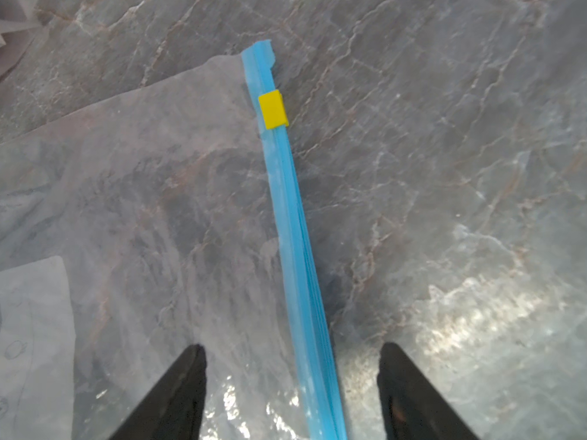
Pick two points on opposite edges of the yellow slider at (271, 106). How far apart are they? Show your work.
Physical size: about 1.4 cm
Edges: (268, 93), (277, 126)
Size in the image = sqrt((277 - 268)^2 + (126 - 93)^2) = 34 px
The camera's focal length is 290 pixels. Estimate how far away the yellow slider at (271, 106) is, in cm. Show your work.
Depth = focal length * physical size / size in the image = 290 * 1.4 / 34 = 11.9 cm
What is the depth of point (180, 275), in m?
0.14
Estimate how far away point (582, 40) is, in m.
0.10
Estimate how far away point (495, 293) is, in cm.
11.3
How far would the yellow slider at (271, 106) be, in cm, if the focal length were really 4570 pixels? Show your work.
Depth = focal length * physical size / size in the image = 4570 * 1.4 / 34 = 188.2 cm
